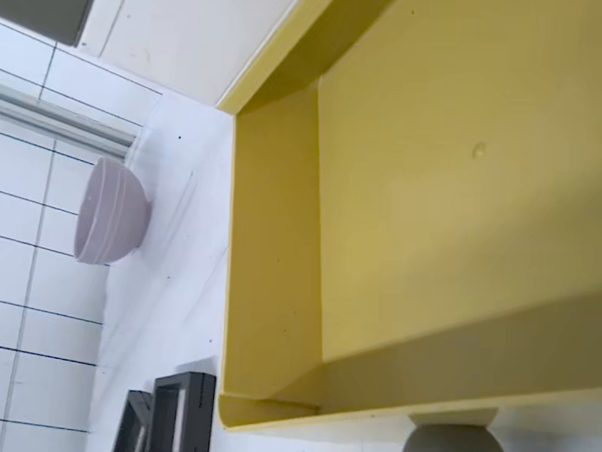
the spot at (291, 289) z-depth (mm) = 264
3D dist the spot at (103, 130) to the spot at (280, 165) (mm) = 550
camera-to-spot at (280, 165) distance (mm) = 286
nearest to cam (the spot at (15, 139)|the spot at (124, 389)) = spot at (124, 389)
